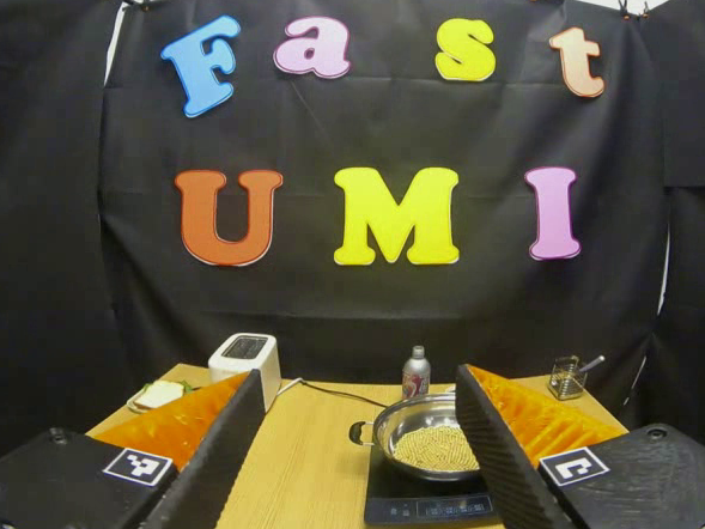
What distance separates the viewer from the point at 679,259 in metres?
0.835

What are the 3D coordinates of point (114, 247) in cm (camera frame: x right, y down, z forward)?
(-71.9, -3.2, 100.0)

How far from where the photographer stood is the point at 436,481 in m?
0.502

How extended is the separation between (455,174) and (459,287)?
1.158 feet

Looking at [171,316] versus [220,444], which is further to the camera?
[171,316]

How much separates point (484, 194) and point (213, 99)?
816 mm

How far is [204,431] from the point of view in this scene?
0.338 feet

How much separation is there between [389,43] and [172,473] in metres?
1.106

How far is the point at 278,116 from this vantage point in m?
0.946

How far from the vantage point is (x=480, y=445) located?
116 mm

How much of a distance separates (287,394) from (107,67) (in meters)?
1.218

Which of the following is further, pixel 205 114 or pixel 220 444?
pixel 205 114

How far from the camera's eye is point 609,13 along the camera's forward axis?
779 millimetres

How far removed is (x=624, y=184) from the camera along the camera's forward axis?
2.977 ft

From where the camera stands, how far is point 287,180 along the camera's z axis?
3.247ft

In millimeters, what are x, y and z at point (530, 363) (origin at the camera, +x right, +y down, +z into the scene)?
(525, 354, 1033)

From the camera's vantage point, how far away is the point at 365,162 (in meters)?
0.974

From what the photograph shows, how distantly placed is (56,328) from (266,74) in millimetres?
982

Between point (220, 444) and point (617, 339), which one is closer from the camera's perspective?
point (220, 444)

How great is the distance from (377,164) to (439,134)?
0.192 metres

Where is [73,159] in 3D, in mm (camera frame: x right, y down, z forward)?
(-778, -289, 818)
